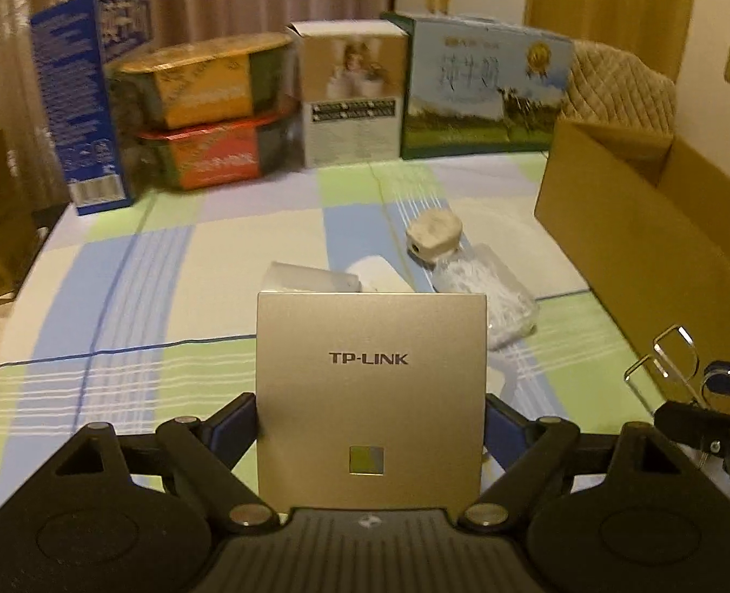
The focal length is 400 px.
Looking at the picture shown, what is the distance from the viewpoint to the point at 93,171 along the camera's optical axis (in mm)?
396

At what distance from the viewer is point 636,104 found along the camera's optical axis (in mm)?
643

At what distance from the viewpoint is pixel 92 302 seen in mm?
325

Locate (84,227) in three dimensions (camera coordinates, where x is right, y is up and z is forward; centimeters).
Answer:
(-35.4, 8.8, 41.3)

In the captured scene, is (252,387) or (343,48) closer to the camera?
(252,387)

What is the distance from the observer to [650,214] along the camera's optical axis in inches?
10.15

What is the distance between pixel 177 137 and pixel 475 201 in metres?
0.357

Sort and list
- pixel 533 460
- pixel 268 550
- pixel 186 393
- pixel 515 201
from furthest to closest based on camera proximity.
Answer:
pixel 515 201 → pixel 186 393 → pixel 533 460 → pixel 268 550

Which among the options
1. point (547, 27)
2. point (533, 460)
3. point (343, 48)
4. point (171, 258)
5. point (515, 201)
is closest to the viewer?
point (533, 460)

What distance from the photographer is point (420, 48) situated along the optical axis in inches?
16.72

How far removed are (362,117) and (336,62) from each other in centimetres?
8.2

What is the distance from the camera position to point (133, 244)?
389 millimetres

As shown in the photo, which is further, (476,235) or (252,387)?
(476,235)

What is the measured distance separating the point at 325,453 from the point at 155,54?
0.478 metres

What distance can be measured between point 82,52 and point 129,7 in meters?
0.121

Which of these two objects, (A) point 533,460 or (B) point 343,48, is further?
(B) point 343,48

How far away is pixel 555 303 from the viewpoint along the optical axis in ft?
1.130

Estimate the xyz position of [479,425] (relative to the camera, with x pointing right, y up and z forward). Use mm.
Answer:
(39, -44, 129)

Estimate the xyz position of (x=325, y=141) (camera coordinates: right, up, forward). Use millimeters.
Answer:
(-51, 198, 487)

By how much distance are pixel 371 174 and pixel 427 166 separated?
8.2cm

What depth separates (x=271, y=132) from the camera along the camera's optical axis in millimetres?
446

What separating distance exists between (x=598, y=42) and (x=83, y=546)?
93.2cm

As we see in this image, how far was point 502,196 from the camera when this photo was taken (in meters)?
0.475
